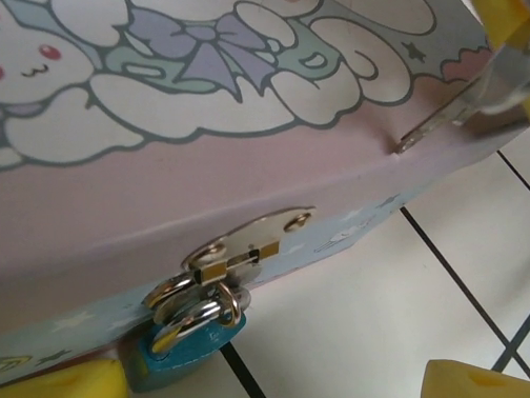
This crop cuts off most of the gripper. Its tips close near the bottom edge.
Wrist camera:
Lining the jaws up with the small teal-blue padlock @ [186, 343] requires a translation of 0.020m left and 0.005m up.
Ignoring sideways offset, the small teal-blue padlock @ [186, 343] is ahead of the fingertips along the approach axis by 0.005m.
